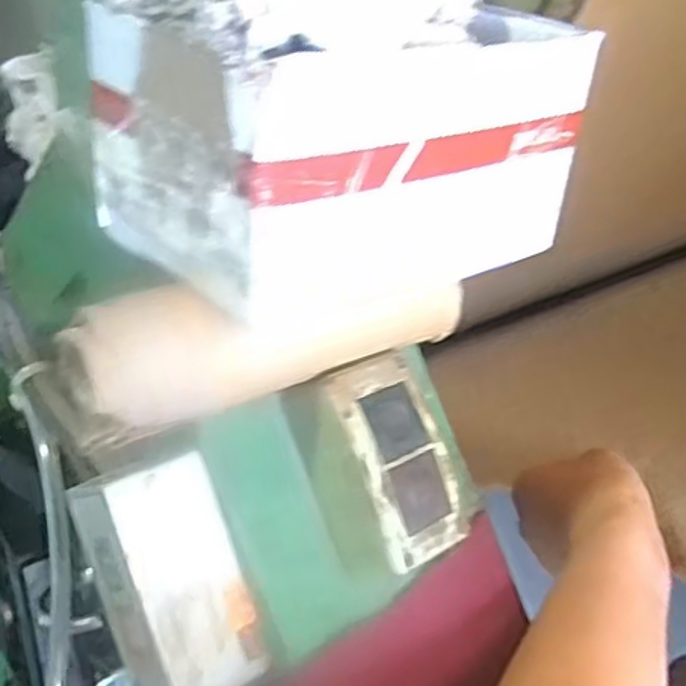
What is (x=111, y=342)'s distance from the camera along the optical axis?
0.863ft

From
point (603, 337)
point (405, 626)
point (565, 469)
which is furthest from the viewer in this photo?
point (603, 337)

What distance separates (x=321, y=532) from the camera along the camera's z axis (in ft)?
1.098

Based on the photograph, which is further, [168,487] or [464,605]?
[464,605]

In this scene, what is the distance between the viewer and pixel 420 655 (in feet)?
1.111

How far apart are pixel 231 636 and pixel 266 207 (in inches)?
6.57

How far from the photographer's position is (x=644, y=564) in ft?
1.313

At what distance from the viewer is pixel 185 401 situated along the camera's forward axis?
27.8 centimetres

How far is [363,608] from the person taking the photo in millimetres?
334

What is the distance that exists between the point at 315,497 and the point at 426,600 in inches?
2.52

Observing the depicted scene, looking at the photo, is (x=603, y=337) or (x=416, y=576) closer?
(x=416, y=576)

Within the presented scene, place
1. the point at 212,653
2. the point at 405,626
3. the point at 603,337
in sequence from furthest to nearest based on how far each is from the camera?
the point at 603,337 > the point at 405,626 > the point at 212,653

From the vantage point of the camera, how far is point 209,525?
320 mm

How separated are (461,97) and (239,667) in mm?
219

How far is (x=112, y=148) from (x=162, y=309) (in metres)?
0.063

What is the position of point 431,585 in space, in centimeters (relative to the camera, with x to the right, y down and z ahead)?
(3.6, 10.0, 35.1)

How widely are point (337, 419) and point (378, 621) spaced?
8.8 cm

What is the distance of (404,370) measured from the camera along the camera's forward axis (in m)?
0.328

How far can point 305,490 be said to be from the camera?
336mm

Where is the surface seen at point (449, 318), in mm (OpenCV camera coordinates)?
(44, -10, 349)

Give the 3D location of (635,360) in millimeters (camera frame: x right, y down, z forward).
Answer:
(262, 16, 767)

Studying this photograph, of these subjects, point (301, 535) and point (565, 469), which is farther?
point (565, 469)

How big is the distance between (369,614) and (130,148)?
0.651 feet
